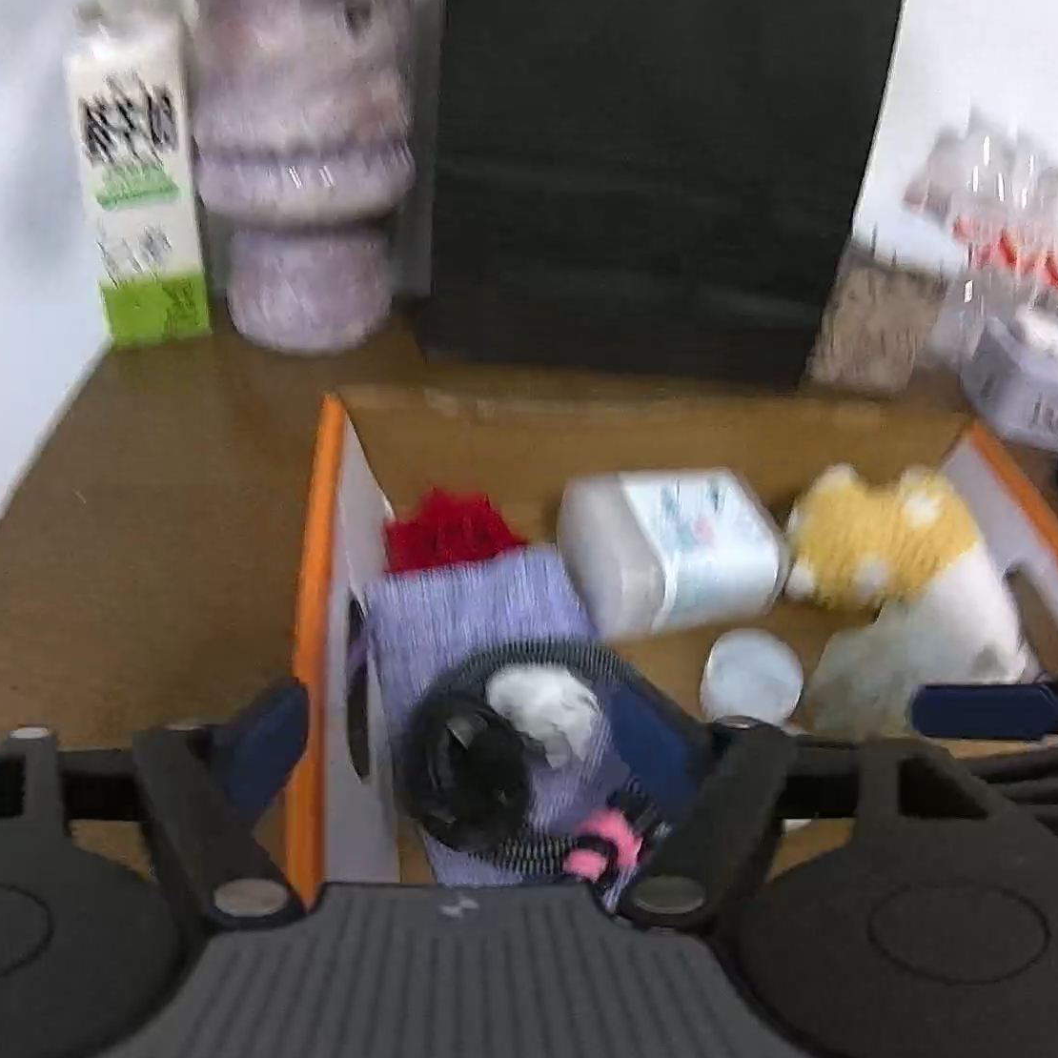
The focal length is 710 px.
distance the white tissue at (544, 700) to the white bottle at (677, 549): 79 millimetres.
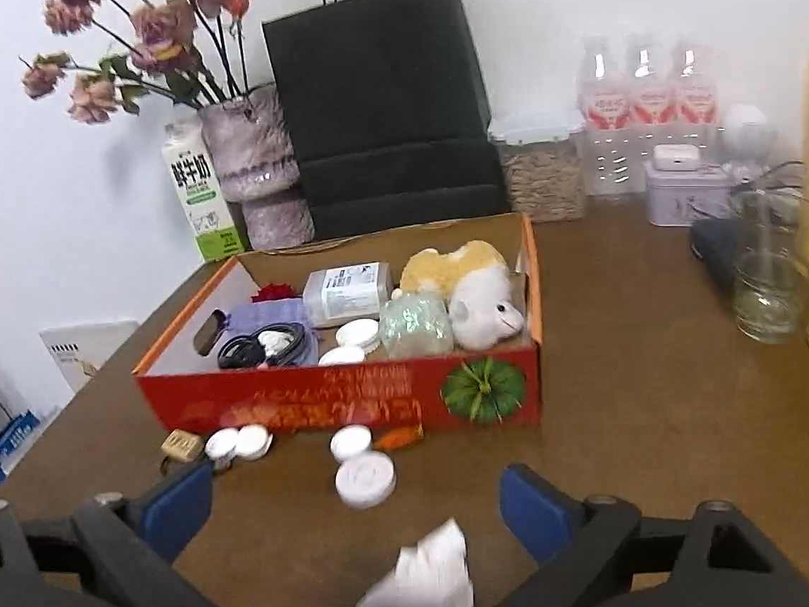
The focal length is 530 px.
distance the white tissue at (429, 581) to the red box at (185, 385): 255 millimetres.
